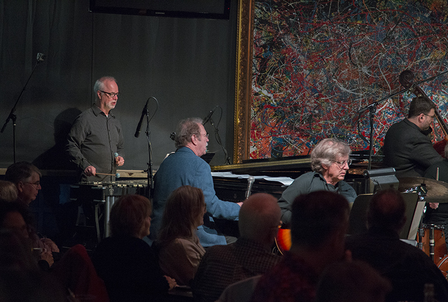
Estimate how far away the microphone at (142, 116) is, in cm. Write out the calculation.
Opposite edges: (148, 99), (136, 137)
Real size across the line of sight ≈ 39.8 cm
Apparent size = √((148 − 136)² + (137 − 99)²) = 40 px
Focal length ≈ 990 px
Distance from the camera = focal length × real size ÷ apparent size = 990 × 39.8 ÷ 40 = 985.0 cm
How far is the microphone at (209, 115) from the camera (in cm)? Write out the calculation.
Opposite edges: (217, 105), (203, 125)
Real size across the line of sight ≈ 27.7 cm
Apparent size = √((217 − 203)² + (125 − 105)²) = 24 px
Distance from the camera = focal length × real size ÷ apparent size = 990 × 27.7 ÷ 24 = 1142.6 cm
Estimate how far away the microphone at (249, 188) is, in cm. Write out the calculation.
Opposite edges: (250, 176), (247, 198)
Real size across the line of sight ≈ 18.4 cm
Apparent size = √((250 − 247)² + (198 − 176)²) = 22 px
Distance from the camera = focal length × real size ÷ apparent size = 990 × 18.4 ÷ 22 = 828.0 cm
